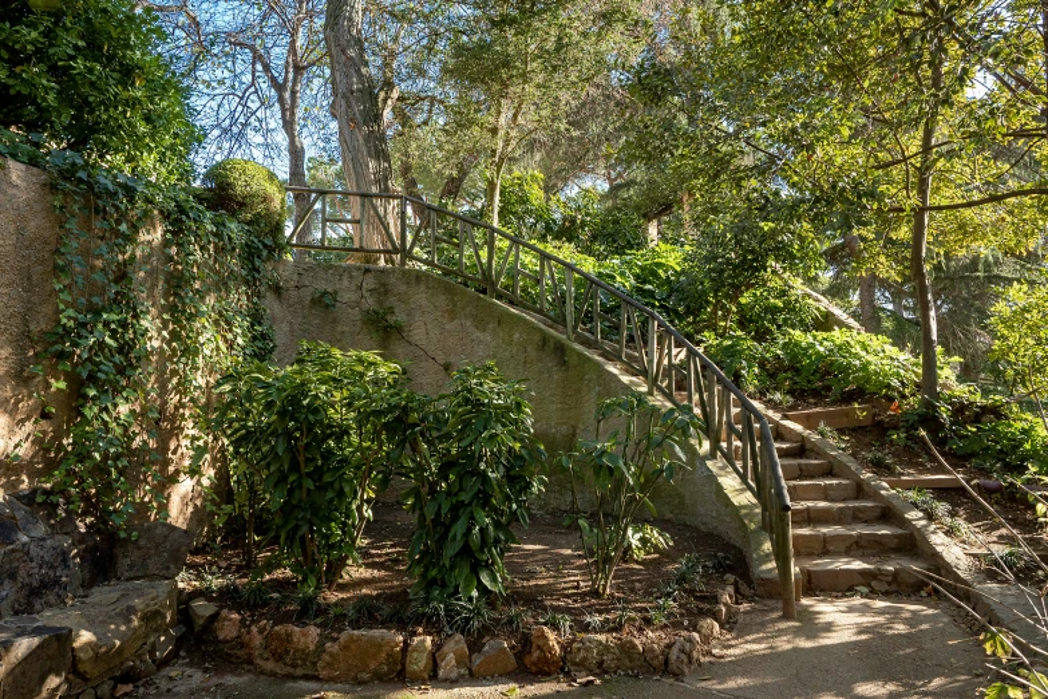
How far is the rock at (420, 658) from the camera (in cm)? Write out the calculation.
Edge pixels: (420, 635), (418, 681)
Physical size ≈ 25.8 cm
Size in the image = √((420 - 418)² + (681 - 635)²) = 46 px
Focal length ≈ 760 px
Depth = focal length × physical size / size in the image = 760 × 25.8 / 46 = 426.3 cm
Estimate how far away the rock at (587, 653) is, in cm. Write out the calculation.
Edge pixels: (566, 654), (606, 653)
Physical size ≈ 22.9 cm
Size in the image = √((606 - 566)² + (654 - 653)²) = 40 px
Depth = focal length × physical size / size in the image = 760 × 22.9 / 40 = 435.1 cm
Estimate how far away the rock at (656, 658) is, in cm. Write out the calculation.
Edge pixels: (655, 642), (655, 674)
Physical size ≈ 18.1 cm
Size in the image = 674 - 642 = 32 px
Depth = focal length × physical size / size in the image = 760 × 18.1 / 32 = 429.9 cm
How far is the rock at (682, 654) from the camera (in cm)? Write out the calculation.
Edge pixels: (684, 634), (684, 675)
Physical size ≈ 23.3 cm
Size in the image = 675 - 634 = 41 px
Depth = focal length × physical size / size in the image = 760 × 23.3 / 41 = 431.9 cm
